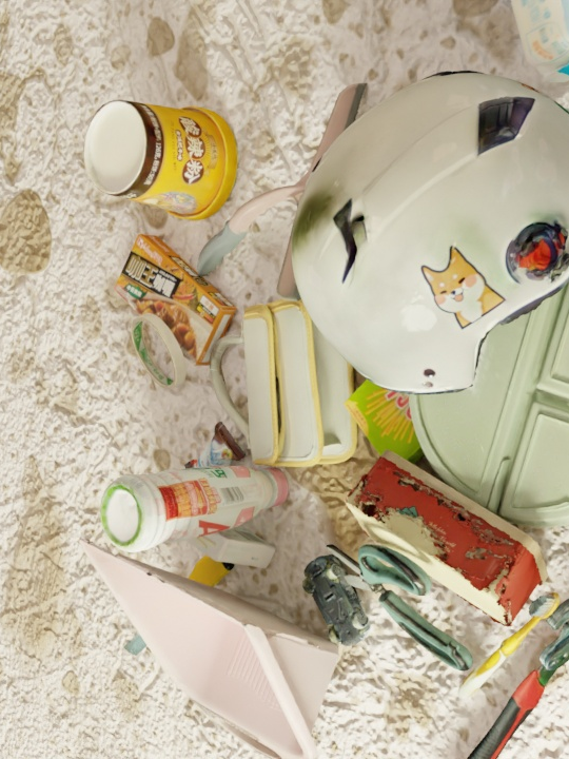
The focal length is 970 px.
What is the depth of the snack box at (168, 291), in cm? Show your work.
Endpoints: (130, 251), (222, 335)
Real size ≈ 13.6 cm
Size in the image = √((222 - 130)² + (335 - 251)²) = 125 px
Depth = focal length × real size / size in the image = 970 × 13.6 / 125 = 105.5 cm
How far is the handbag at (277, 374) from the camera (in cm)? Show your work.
Endpoints: (284, 300), (284, 467)
Real size ≈ 16.7 cm
Size in the image = 467 - 300 = 167 px
Depth = focal length × real size / size in the image = 970 × 16.7 / 167 = 97.0 cm
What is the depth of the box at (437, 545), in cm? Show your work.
Endpoints: (359, 479), (533, 591)
Real size ≈ 17.6 cm
Size in the image = √((533 - 359)² + (591 - 479)²) = 207 px
Depth = focal length × real size / size in the image = 970 × 17.6 / 207 = 82.5 cm
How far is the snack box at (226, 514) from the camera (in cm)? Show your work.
Endpoints: (117, 481), (284, 501)
Real size ≈ 17.3 cm
Size in the image = √((284 - 117)² + (501 - 481)²) = 168 px
Depth = focal length × real size / size in the image = 970 × 17.3 / 168 = 99.9 cm
